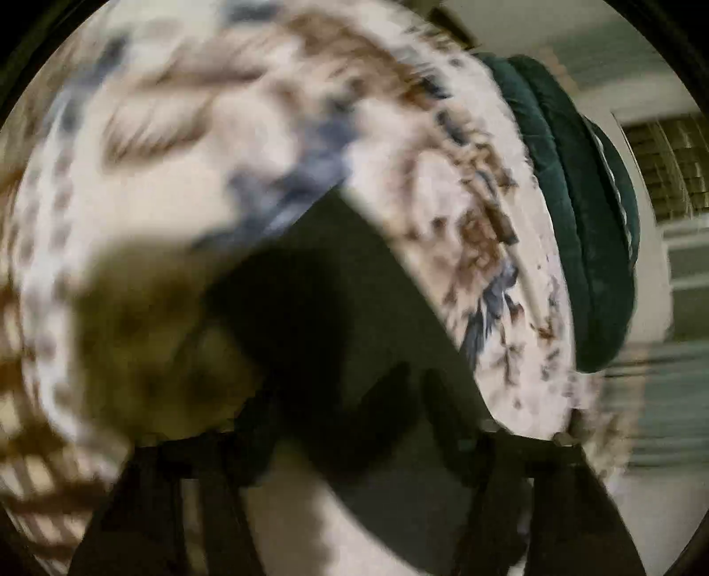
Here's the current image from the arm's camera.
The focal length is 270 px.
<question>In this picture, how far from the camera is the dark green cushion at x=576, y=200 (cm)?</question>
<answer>40.4 centimetres.</answer>
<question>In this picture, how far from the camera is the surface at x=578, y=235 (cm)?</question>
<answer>42.1 centimetres.</answer>
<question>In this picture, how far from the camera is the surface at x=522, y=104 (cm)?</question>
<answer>40.3 centimetres.</answer>
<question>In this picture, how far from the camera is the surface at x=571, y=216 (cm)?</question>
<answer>41.8 centimetres.</answer>
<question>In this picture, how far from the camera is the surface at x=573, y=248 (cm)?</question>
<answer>42.4 centimetres.</answer>
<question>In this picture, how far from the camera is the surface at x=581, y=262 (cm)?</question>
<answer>42.4 centimetres.</answer>
